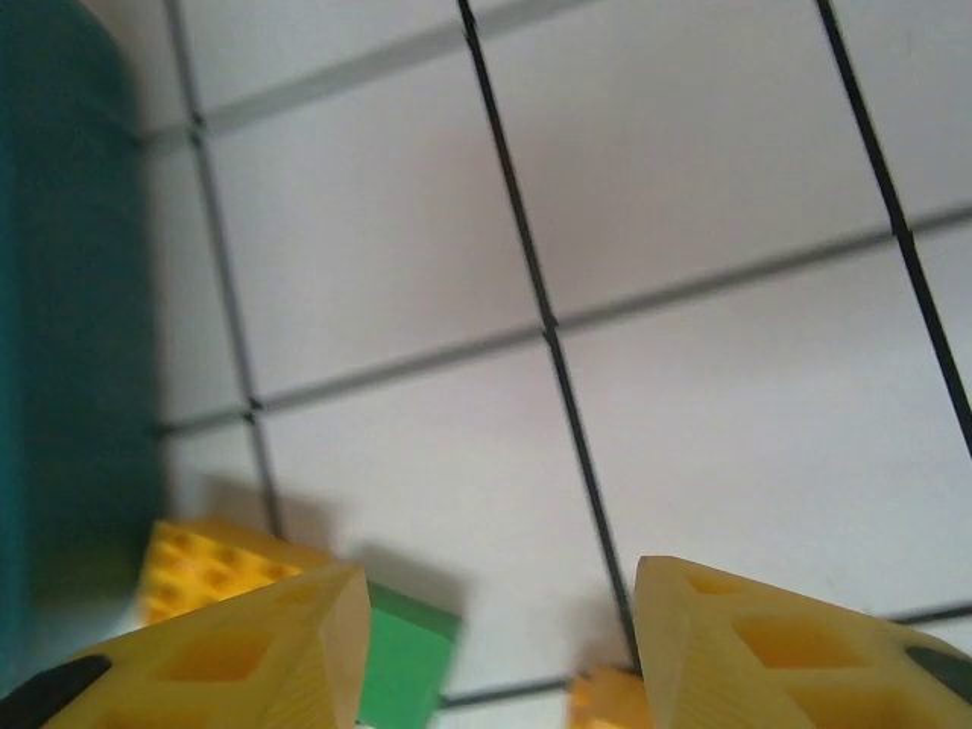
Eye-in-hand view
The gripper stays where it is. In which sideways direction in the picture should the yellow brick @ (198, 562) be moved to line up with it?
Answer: right
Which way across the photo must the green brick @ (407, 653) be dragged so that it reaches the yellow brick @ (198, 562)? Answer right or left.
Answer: left
